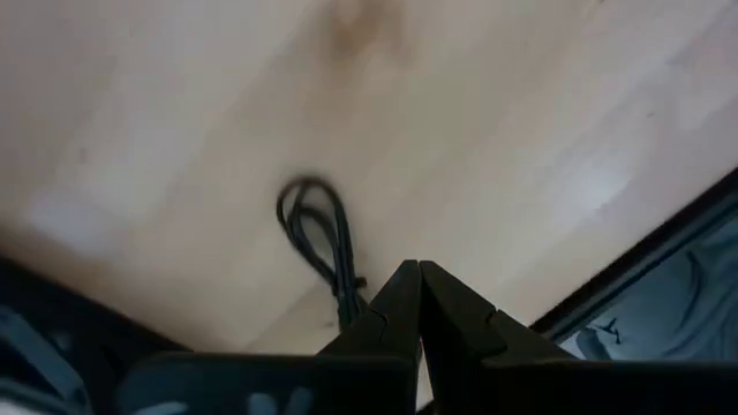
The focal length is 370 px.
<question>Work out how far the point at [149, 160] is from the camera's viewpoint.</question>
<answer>17.8 cm</answer>
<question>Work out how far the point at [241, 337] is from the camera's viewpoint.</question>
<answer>23.2 cm</answer>
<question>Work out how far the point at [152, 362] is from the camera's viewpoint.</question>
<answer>3.6 cm</answer>
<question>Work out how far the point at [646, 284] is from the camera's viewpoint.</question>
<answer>25.4 cm</answer>
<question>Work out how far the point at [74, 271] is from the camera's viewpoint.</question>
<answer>19.7 cm</answer>
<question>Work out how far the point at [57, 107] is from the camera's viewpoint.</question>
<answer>16.2 cm</answer>
